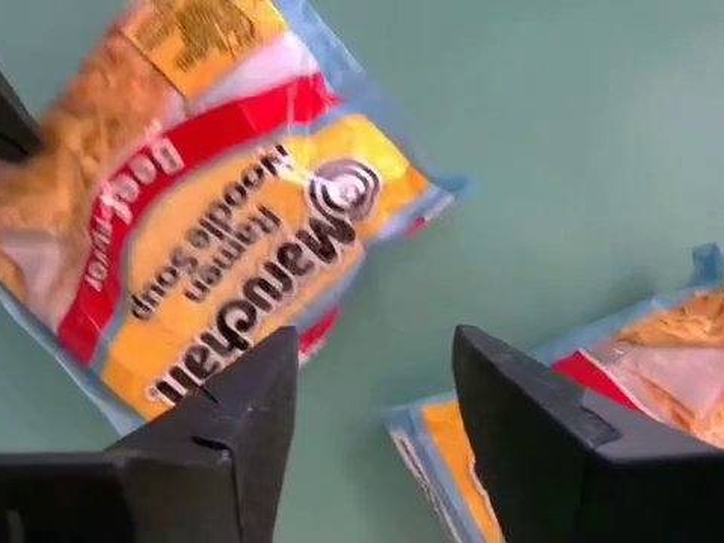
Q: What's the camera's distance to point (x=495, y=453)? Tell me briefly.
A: It's 3.4 inches away.
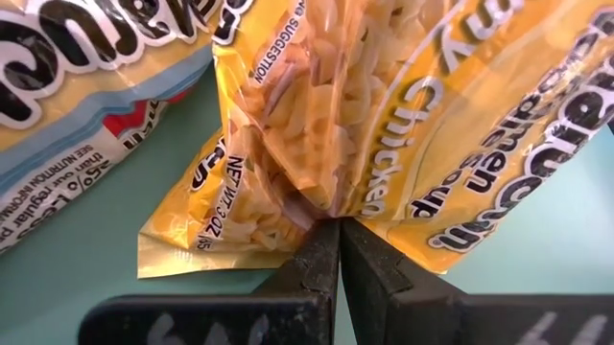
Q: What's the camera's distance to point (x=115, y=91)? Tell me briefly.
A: It's 3.5 inches away.
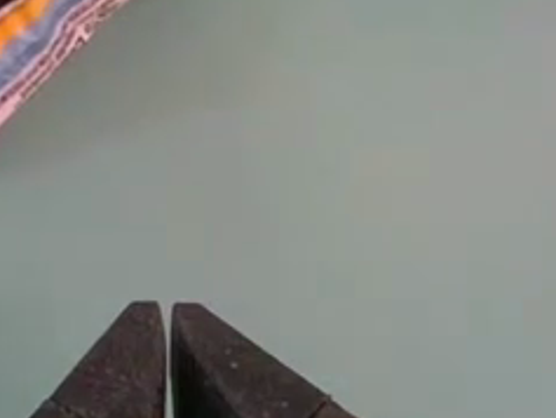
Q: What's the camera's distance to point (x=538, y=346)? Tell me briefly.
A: It's 9.4 inches away.
